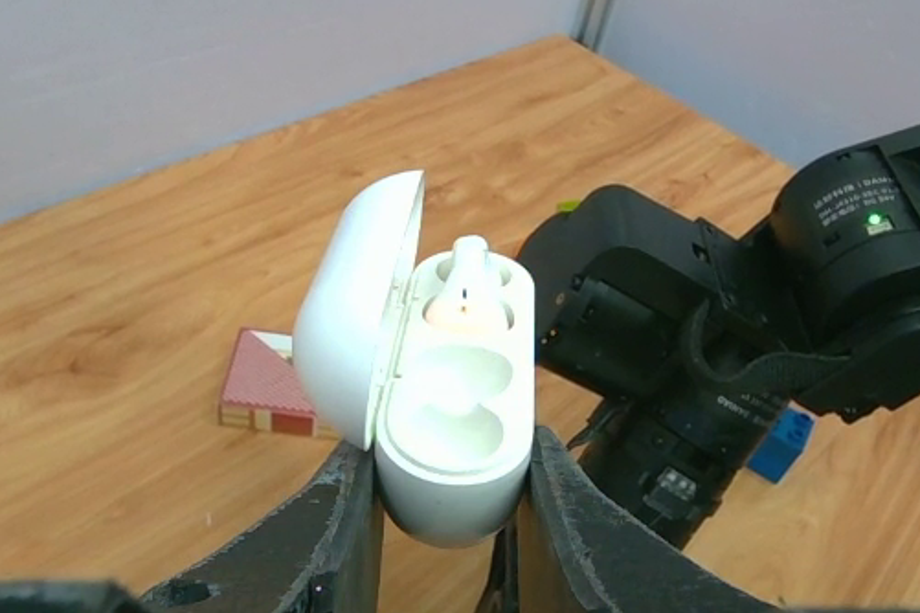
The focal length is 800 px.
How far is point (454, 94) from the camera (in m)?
0.81
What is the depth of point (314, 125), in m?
0.72
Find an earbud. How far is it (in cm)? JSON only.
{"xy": [467, 311], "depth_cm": 13.2}
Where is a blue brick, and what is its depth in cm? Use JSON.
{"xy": [786, 452], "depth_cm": 50.9}
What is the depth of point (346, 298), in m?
0.11
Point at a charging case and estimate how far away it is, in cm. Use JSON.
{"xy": [417, 388], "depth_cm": 12.2}
